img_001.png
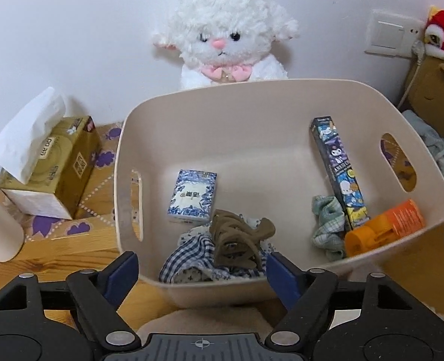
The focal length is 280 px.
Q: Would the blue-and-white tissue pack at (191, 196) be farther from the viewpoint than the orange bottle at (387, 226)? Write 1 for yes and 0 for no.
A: 1
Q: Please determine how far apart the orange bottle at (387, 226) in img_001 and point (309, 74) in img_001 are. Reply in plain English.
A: Roughly 337 mm in a straight line.
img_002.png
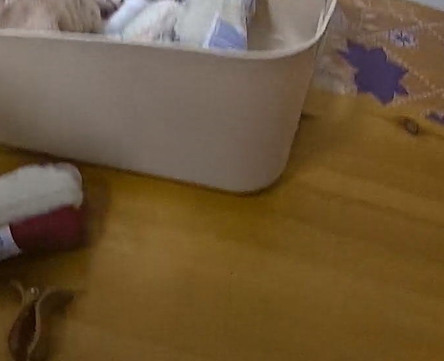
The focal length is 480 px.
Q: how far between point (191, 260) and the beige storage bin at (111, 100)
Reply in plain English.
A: I'd say 99 mm.
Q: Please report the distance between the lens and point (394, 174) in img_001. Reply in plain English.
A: That's 302 mm.
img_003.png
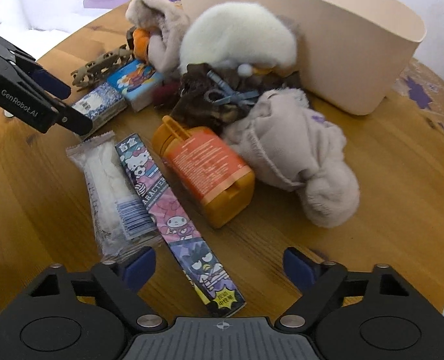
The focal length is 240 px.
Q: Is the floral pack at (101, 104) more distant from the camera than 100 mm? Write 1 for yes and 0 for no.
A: 1
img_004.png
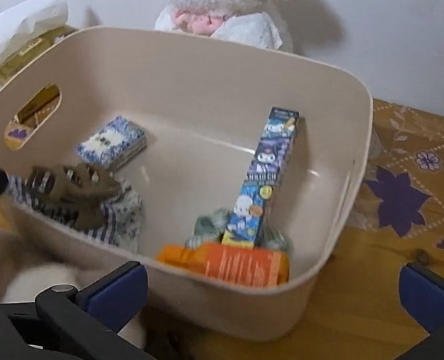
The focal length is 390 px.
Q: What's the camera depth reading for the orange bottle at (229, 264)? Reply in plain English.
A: It's roughly 228 mm from the lens.
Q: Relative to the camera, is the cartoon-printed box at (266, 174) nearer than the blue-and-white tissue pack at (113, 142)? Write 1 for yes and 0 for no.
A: 1
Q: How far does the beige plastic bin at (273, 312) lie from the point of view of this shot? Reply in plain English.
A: The camera is 205 mm from the beige plastic bin at (273, 312).
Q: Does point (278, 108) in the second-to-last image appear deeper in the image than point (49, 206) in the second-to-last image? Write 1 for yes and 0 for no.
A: 0
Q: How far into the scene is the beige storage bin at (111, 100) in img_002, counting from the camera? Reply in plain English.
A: Approximately 243 mm.
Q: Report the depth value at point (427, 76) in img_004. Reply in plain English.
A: It's roughly 390 mm from the lens.
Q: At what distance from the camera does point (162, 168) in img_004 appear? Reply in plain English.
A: Depth: 381 mm.
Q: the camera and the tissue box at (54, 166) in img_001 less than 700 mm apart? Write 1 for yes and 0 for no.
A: 1
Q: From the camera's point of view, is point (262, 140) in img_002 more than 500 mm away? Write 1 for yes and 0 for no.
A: 0
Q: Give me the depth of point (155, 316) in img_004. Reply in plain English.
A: 268 mm, roughly.
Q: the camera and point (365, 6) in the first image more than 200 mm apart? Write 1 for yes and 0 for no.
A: 1
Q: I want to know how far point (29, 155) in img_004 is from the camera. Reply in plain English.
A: Its depth is about 358 mm.
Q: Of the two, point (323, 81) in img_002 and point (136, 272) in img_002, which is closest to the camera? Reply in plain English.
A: It looks like point (136, 272) in img_002 is nearer.
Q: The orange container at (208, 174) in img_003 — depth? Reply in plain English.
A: Somewhere near 159 mm.
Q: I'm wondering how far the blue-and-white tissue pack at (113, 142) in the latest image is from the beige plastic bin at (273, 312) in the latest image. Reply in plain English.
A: They're about 253 mm apart.
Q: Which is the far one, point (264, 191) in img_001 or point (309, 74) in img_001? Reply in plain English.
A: The farther one is point (309, 74) in img_001.
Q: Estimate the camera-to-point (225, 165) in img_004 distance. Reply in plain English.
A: I'd estimate 374 mm.
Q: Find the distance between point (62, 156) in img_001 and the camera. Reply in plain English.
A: About 300 mm from the camera.
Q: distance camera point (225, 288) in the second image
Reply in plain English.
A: Roughly 264 mm.
